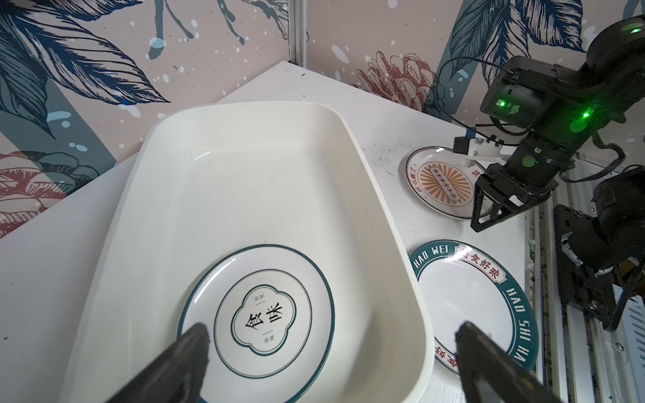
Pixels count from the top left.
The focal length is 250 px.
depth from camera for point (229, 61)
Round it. 62cm from the camera.
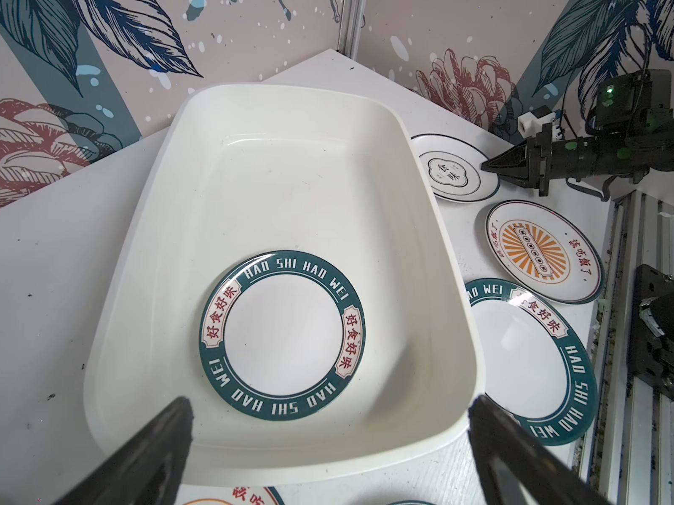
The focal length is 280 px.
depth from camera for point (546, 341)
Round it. 37cm from the camera.
